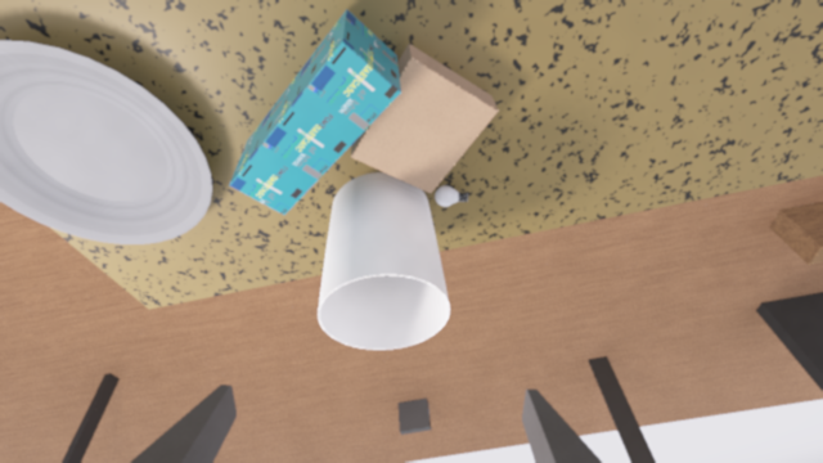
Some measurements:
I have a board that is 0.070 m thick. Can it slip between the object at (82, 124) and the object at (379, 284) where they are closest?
Yes.
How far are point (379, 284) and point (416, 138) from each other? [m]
0.191 m.
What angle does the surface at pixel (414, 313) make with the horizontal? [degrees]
89°.
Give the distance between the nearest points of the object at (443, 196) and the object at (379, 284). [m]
0.010 m.
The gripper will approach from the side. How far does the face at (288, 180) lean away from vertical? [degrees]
90°.
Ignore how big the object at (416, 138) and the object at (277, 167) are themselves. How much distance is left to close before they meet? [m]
0.004 m.
